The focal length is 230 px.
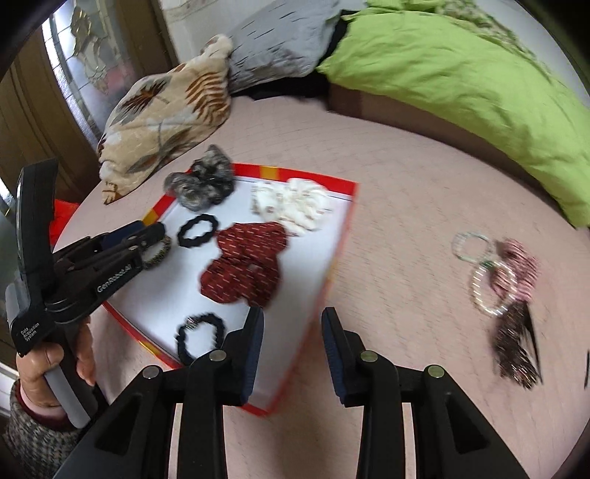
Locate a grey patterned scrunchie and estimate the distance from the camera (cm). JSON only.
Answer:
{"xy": [203, 184], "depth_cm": 27.7}

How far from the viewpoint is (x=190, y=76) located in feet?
1.18

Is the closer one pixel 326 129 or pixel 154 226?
pixel 154 226

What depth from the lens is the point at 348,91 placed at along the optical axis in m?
0.42

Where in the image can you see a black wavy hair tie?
[181,232]

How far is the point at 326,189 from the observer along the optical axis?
28.1cm

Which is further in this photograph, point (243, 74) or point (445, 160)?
point (243, 74)

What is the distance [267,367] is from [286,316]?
0.168 feet

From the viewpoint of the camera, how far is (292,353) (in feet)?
0.60

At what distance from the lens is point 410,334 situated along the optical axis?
0.18 m

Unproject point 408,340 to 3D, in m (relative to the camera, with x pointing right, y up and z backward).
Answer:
(0.109, -0.080, -0.180)

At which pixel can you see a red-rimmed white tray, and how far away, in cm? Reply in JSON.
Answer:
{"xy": [343, 228], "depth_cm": 25.3}

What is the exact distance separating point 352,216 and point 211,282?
181 millimetres

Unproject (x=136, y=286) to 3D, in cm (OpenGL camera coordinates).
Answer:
(-19.8, -4.1, -24.0)

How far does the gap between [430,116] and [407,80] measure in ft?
0.34

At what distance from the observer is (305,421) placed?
0.15 metres

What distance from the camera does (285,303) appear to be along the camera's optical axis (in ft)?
0.69

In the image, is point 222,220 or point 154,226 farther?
point 222,220

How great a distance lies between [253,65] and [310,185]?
17.53 inches

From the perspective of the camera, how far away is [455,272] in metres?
0.21
